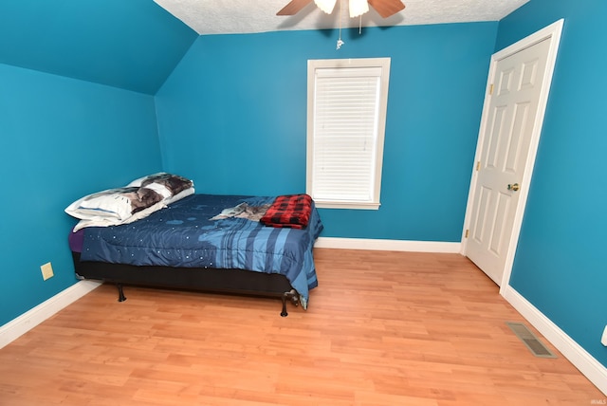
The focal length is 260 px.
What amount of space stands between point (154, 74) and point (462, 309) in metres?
3.94

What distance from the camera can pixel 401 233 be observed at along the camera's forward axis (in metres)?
3.22

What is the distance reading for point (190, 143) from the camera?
10.9 ft

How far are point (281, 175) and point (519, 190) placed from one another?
241 centimetres

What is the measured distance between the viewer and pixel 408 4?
2273 millimetres

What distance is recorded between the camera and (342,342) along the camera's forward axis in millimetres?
1839

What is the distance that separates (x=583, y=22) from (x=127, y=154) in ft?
13.4

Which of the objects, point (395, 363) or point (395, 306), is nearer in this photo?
point (395, 363)

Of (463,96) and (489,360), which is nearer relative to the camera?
(489,360)

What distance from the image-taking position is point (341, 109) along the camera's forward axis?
3.00 meters

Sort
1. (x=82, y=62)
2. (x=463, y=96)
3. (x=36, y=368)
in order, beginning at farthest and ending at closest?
1. (x=463, y=96)
2. (x=82, y=62)
3. (x=36, y=368)

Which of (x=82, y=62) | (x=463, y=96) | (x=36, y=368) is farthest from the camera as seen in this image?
(x=463, y=96)

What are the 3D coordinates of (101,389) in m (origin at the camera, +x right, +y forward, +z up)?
(-1.18, 1.50, -1.09)

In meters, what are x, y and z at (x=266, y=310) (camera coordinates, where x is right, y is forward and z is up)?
(-0.31, 2.19, -0.92)

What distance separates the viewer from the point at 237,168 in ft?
10.9

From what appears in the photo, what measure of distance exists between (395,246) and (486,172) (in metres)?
1.28

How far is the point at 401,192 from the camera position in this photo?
122 inches

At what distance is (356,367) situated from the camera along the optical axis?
1643 millimetres

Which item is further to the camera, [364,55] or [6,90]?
[364,55]

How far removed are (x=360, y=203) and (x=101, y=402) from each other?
9.00 ft

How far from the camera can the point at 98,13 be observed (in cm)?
191

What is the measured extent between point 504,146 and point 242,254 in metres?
2.64

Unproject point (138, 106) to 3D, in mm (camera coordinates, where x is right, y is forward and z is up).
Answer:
(-1937, 3012, 1133)
